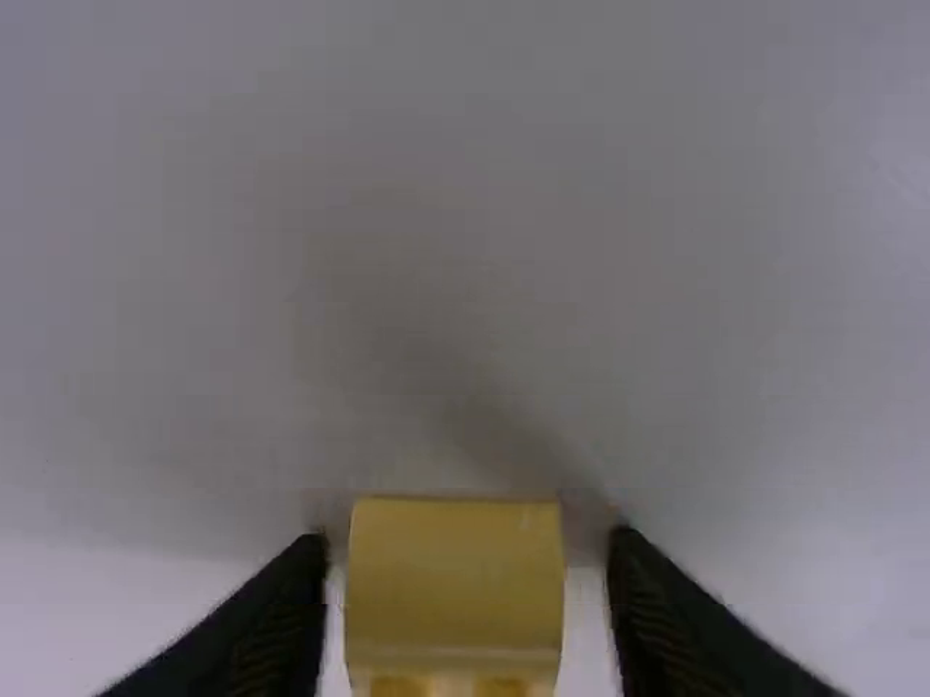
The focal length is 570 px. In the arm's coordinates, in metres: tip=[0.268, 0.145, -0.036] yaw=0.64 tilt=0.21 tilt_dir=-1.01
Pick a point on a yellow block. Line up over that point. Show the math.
Yellow block: at (454, 588)
Where the gripper would land: (471, 564)
Offset right in the picture ≈ -0.002 m
Offset up in the picture ≈ 0.014 m (as if seen from straight overhead; perspective puts the point's pixel below the landing spot)
Picture right, in the arm's axes = (cos(yaw), sin(yaw)) = (cos(0.64), sin(0.64)) = (0.802, 0.597)
Picture up, in the arm's axes = (-sin(yaw), cos(yaw)) = (-0.597, 0.802)
Move = offset right × picture right + offset up × picture up = -0.002 × (0.802, 0.597) + 0.014 × (-0.597, 0.802) = (-0.010, 0.010) m
New position = tip + move = (0.268, 0.145) + (-0.010, 0.010) = (0.258, 0.155) m
Distance to move = √((-0.010)² + 0.010²) = 0.014 m
Lined up before moving (within 0.02 m)? 0.014 < 0.02, so yes
